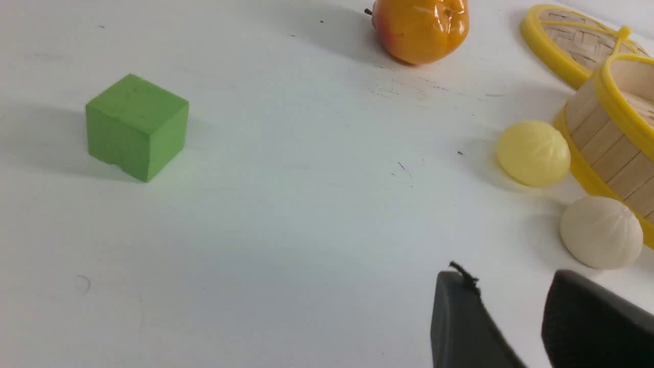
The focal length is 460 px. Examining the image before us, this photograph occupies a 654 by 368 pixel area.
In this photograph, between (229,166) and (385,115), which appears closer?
(229,166)

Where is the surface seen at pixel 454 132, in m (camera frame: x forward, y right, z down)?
(0.374, 0.101, -0.047)

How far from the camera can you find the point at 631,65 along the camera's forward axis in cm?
45.3

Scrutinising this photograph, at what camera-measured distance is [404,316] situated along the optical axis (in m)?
0.238

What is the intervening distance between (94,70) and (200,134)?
0.080 meters

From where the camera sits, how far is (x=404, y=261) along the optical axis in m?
0.263

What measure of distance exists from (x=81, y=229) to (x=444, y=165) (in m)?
0.237

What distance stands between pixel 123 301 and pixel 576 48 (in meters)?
0.550

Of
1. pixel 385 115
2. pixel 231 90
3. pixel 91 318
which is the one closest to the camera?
pixel 91 318

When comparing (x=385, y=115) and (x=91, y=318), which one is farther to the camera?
(x=385, y=115)

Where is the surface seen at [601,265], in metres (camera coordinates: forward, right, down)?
(0.307, 0.180, 0.050)

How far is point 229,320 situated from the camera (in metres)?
0.207

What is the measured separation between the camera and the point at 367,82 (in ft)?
1.258

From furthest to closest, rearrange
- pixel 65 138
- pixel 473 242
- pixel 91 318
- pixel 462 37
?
1. pixel 462 37
2. pixel 473 242
3. pixel 65 138
4. pixel 91 318

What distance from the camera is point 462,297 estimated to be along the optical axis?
100mm

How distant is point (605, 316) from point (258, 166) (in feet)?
0.693

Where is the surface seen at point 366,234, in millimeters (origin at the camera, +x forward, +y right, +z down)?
(268, 22, 26)

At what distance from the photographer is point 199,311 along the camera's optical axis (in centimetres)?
20.5

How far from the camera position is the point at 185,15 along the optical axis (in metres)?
0.362

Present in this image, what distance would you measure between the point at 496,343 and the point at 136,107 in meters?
0.203

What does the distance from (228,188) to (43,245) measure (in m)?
0.092

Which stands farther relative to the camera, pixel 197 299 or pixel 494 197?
pixel 494 197

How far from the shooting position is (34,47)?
286mm
